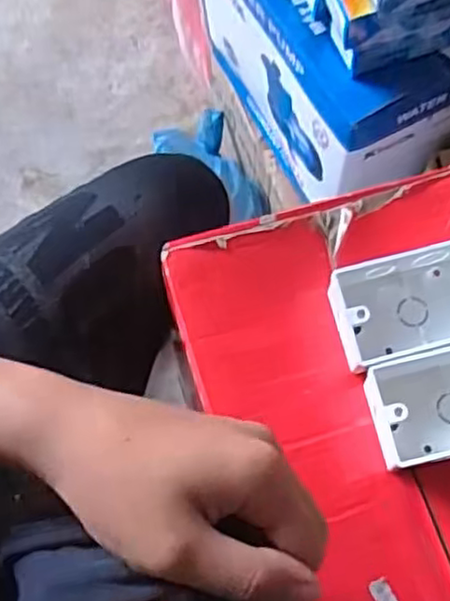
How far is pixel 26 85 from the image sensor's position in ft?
3.73

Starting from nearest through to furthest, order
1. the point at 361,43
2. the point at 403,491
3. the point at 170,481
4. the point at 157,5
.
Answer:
1. the point at 170,481
2. the point at 403,491
3. the point at 361,43
4. the point at 157,5

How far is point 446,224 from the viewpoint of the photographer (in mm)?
484

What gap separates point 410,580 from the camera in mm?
406

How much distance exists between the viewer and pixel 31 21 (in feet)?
3.88

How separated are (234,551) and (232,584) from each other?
11mm

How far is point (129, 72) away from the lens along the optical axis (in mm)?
1157

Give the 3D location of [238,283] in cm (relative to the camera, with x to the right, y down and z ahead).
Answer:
(0.9, -1.1, 45.7)

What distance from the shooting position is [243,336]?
0.45 m

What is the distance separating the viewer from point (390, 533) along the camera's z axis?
1.369 ft

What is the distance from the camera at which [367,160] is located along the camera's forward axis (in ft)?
2.19

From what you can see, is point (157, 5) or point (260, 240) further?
point (157, 5)

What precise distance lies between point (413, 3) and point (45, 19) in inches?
32.39

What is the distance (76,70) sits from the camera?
115.4 cm

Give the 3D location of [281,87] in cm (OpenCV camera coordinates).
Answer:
(5.8, -21.7, 71.3)

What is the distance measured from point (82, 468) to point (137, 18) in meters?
1.07

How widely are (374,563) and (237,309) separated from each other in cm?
18.0

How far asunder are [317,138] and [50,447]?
0.51 m

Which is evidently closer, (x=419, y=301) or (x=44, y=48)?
(x=419, y=301)

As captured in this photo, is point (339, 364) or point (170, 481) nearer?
point (170, 481)

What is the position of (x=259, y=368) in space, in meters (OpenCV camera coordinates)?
(0.022, 0.045, 0.442)

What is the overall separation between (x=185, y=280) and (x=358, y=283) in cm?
11.8

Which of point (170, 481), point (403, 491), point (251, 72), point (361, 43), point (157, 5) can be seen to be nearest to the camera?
point (170, 481)
